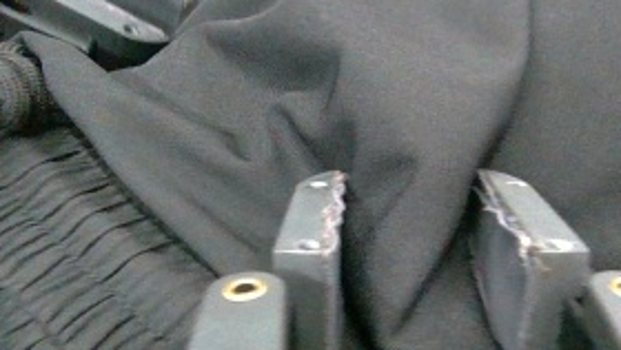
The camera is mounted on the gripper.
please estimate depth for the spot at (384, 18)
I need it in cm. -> Approximately 13.2 cm.
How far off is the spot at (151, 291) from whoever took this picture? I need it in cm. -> The spot at (151, 291) sits about 10.8 cm away.
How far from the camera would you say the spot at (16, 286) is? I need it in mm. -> 118 mm from the camera.
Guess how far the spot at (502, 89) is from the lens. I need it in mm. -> It's about 111 mm away.
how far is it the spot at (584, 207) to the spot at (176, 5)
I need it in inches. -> The distance is about 6.0 in.
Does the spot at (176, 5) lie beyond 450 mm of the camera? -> no
